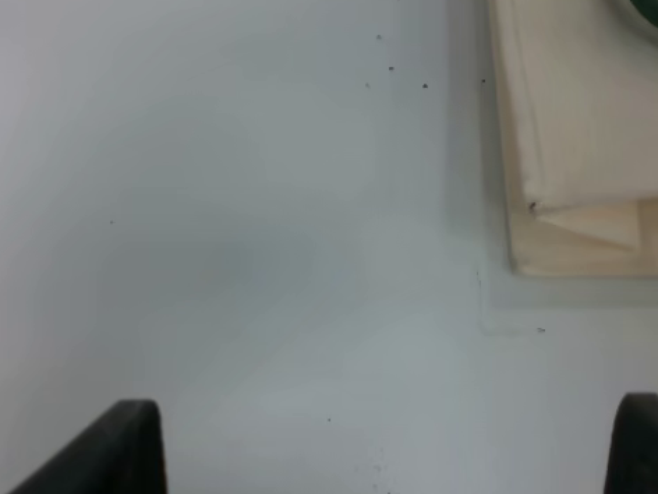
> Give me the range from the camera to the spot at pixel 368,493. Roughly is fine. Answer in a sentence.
The distance from the camera to the spot at pixel 368,493 is 355mm.
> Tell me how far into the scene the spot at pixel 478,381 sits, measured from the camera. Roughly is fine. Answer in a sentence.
The spot at pixel 478,381 sits 379mm from the camera.
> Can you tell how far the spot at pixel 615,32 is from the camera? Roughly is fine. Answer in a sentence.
Relative to the camera, the spot at pixel 615,32 sits at a depth of 474mm.
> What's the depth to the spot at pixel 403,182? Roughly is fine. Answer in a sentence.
The distance from the camera to the spot at pixel 403,182 is 439mm.
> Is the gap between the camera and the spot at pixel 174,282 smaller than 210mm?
No
